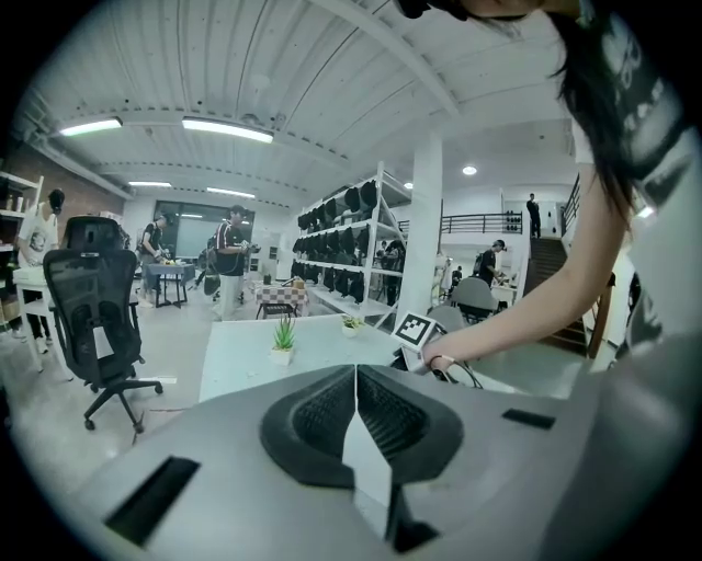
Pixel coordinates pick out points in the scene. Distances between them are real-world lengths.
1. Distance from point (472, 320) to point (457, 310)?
roughly 1.2 feet
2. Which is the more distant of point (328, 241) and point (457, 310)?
point (328, 241)
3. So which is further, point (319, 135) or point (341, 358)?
point (319, 135)
